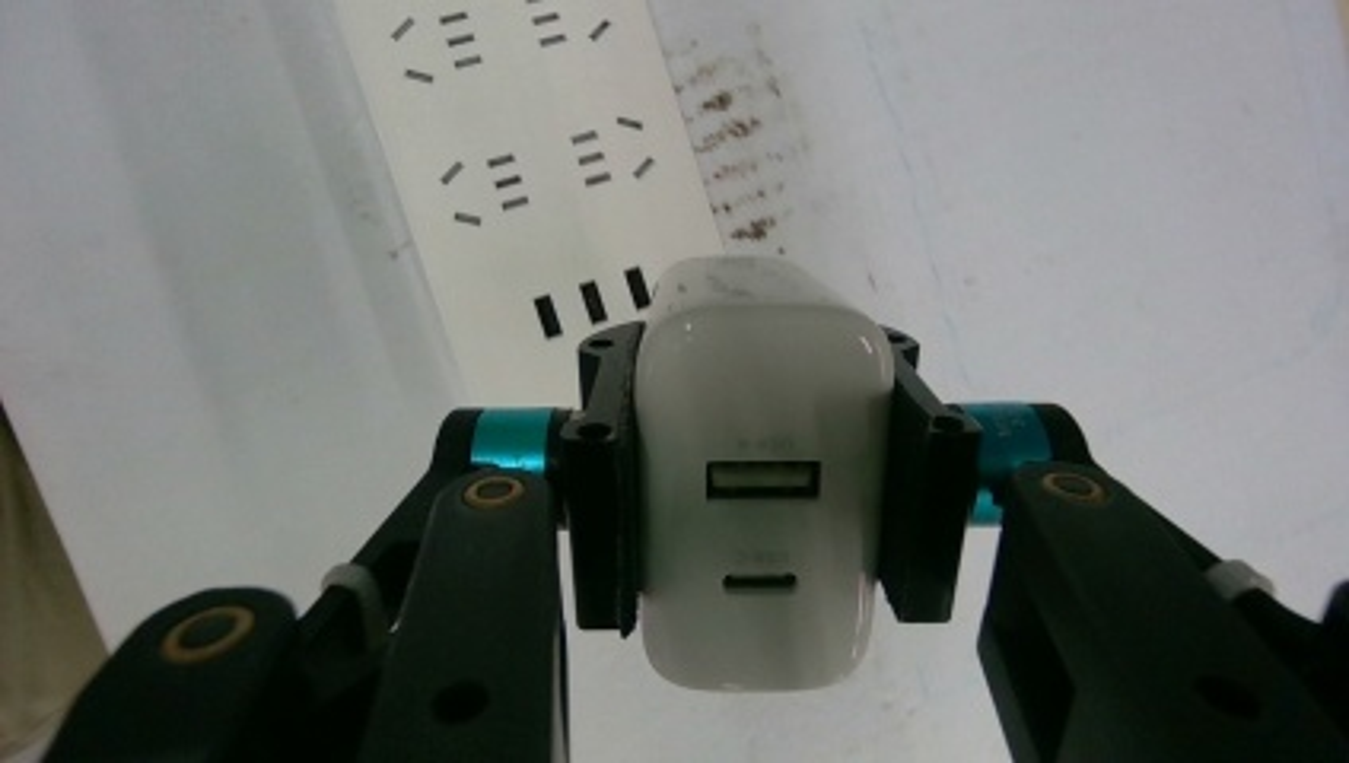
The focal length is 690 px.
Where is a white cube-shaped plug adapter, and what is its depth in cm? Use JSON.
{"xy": [765, 364], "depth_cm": 8.5}
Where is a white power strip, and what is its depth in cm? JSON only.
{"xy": [517, 87], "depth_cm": 19.9}
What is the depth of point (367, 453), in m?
0.223
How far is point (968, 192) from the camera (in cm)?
25.4
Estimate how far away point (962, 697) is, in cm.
26.3
